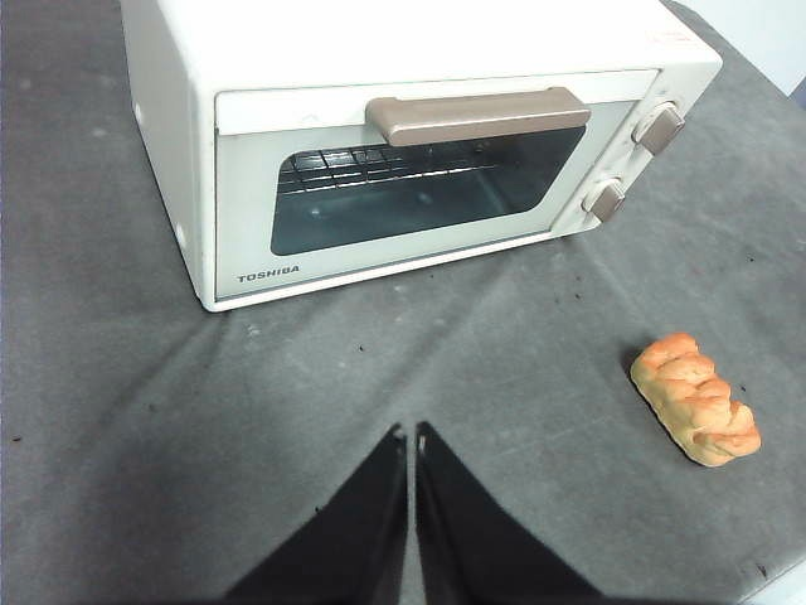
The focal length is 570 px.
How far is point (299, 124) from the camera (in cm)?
28.1
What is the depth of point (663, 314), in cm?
54.1
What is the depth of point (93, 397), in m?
0.354
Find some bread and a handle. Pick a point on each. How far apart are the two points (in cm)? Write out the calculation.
Bread: pixel (712, 427), depth ≈ 41.7 cm
Handle: pixel (418, 120), depth ≈ 28.5 cm
Offset across the image ≈ 28.1 cm
Depth offset = 41.7 - 28.5 = 13.2 cm
Total distance = √(offset across the image² + depth offset²) = √(28.1² + 13.2²) = 31.0 cm
